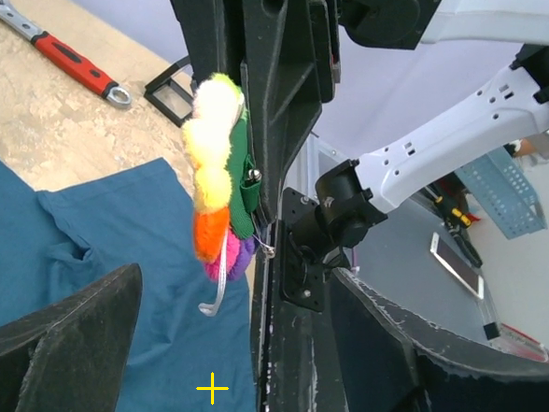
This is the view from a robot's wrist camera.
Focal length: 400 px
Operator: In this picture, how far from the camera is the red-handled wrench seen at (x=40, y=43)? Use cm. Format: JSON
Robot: {"estimate_cm": 48.5}
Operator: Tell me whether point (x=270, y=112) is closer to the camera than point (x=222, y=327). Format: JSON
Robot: {"estimate": true}
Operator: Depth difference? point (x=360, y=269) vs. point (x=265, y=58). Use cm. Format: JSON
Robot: {"estimate_cm": 50.8}
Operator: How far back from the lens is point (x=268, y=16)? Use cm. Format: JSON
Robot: {"estimate_cm": 15.1}
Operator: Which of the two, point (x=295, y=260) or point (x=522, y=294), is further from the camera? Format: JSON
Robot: {"estimate": "point (x=522, y=294)"}
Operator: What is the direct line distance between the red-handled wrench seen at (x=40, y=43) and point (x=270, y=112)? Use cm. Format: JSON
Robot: {"estimate_cm": 46.5}
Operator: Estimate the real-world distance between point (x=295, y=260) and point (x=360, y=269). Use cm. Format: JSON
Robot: {"estimate_cm": 15.1}
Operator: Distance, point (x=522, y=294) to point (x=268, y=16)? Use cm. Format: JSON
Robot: {"estimate_cm": 262.9}
